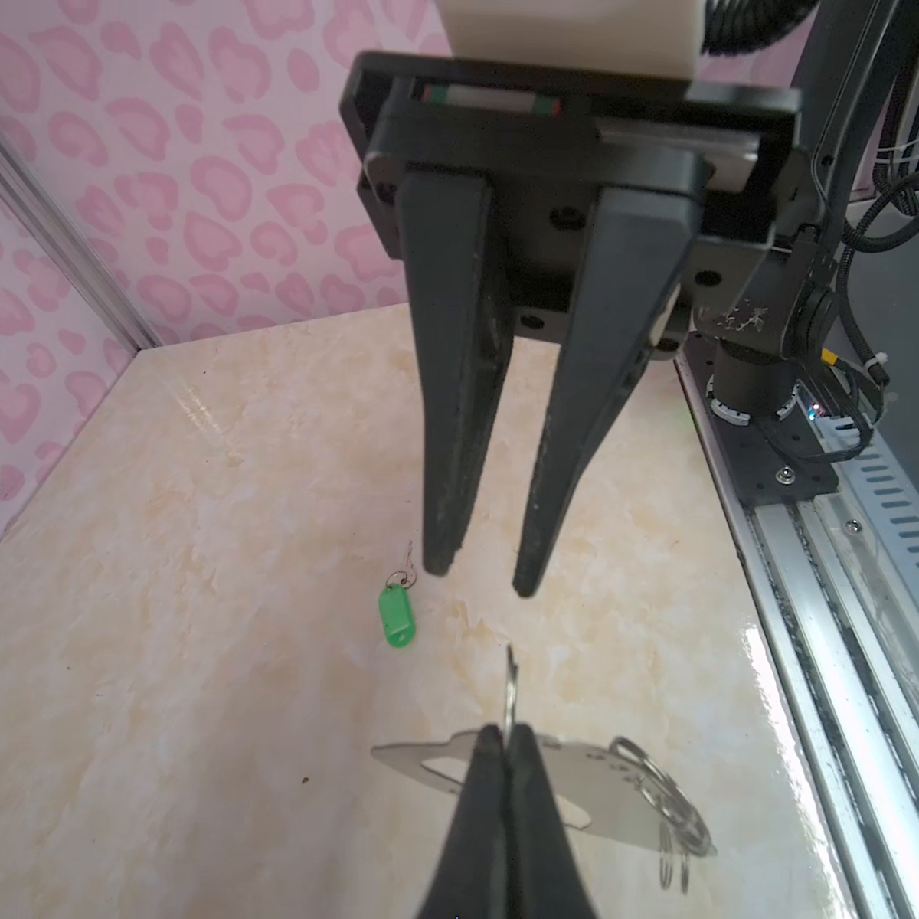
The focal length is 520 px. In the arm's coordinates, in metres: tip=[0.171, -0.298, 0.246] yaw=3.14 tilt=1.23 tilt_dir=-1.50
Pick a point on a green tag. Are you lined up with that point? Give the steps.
Green tag: pixel (397, 616)
Spot straight below the gripper: (591, 898)
Gap right in the picture ≈ -0.123 m
Gap up in the picture ≈ 0.159 m
Picture right, in the arm's axes = (cos(yaw), sin(yaw)) = (cos(3.14), sin(3.14)) = (-1.000, 0.002)
Picture up, in the arm's axes = (-sin(yaw), cos(yaw)) = (-0.002, -1.000)
Move = gap right · picture right + gap up · picture up = -0.123 · (-1.000, 0.002) + 0.159 · (-0.002, -1.000) = (0.123, -0.159) m
Target = tip + move = (0.171, -0.298) + (0.123, -0.159) = (0.294, -0.457) m
Length of the move = √(0.123² + (-0.159)²) = 0.201 m
Lined up (within 0.02 m)? 0.201 ≥ 0.02, so no
